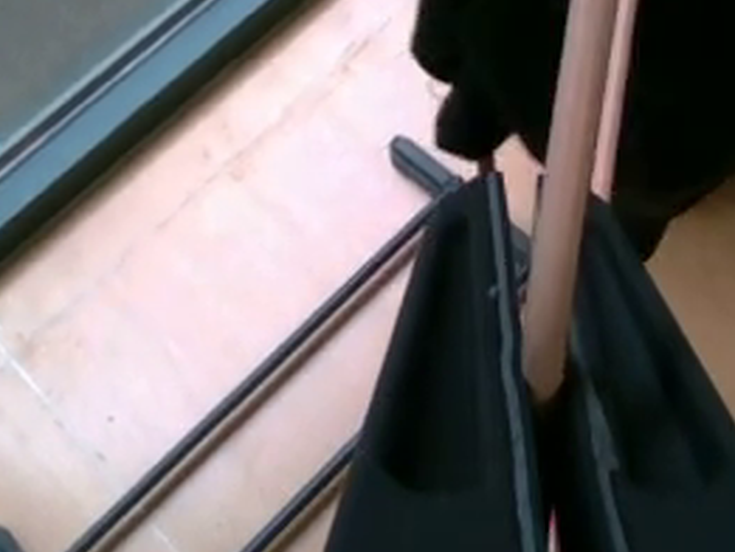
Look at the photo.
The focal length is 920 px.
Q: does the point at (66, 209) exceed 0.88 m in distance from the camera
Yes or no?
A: Yes
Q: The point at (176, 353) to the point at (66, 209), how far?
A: 0.31 m
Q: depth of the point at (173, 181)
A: 1.40 m
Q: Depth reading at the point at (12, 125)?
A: 1.39 m
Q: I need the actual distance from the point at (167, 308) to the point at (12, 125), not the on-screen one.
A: 0.37 m
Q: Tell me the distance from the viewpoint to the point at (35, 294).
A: 1.36 m
